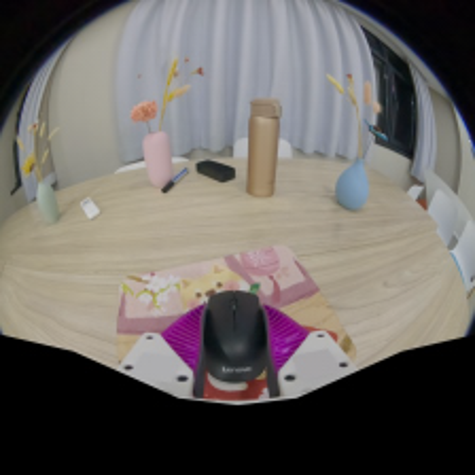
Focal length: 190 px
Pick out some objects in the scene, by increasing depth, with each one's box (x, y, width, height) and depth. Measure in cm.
- pink floral mouse pad: [117, 246, 239, 153], 20.2 cm
- gold water bottle: [246, 98, 36, 99], 29.1 cm
- orange flower: [131, 102, 26, 19], 29.3 cm
- blue vase: [335, 159, 34, 51], 34.4 cm
- pink vase: [142, 131, 32, 58], 37.4 cm
- small white device: [81, 197, 19, 21], 37.5 cm
- white chair: [233, 138, 60, 21], 90.7 cm

